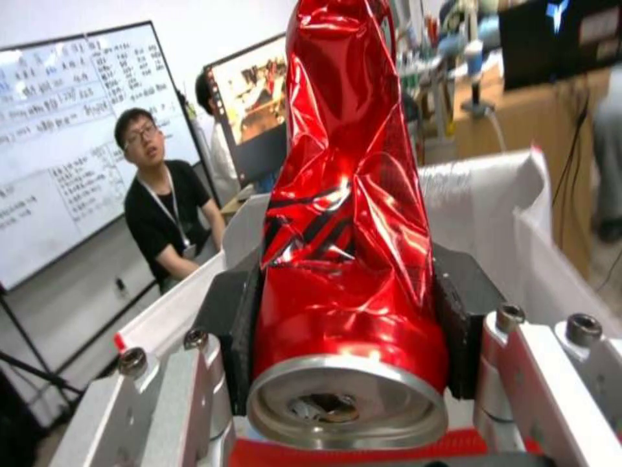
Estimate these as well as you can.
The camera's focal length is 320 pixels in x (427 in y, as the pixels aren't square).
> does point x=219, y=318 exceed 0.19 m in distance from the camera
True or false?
false
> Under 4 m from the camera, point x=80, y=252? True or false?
true
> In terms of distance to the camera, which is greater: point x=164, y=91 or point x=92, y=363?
point x=164, y=91
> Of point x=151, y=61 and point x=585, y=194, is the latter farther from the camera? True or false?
false
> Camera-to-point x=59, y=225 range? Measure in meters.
1.91 m
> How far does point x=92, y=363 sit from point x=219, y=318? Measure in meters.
2.55 m
